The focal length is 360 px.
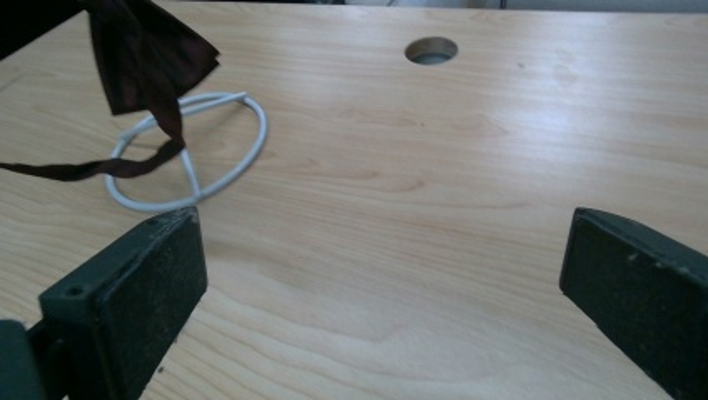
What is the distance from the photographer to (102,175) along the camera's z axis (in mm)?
296

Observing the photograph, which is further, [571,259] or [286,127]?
[286,127]

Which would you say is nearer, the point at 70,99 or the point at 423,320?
the point at 423,320

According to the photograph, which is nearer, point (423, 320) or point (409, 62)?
point (423, 320)

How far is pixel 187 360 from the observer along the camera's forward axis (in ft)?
0.633

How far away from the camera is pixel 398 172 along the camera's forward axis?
0.825ft

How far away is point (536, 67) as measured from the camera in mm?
300

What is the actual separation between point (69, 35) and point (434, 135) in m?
0.541

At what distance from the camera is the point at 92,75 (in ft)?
1.351

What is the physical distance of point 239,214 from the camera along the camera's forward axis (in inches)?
9.86

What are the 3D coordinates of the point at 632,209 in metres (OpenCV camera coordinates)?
(0.160, 0.006, 0.207)

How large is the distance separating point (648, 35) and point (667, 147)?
0.138 metres

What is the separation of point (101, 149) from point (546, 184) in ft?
1.182

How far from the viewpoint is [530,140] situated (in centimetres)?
25.1

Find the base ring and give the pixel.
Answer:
(204,157)

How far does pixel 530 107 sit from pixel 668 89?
0.097 metres

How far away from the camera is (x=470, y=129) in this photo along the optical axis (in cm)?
26.7

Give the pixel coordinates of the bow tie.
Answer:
[142,50]

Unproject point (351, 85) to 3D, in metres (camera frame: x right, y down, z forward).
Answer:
(-0.002, -0.102, 0.323)
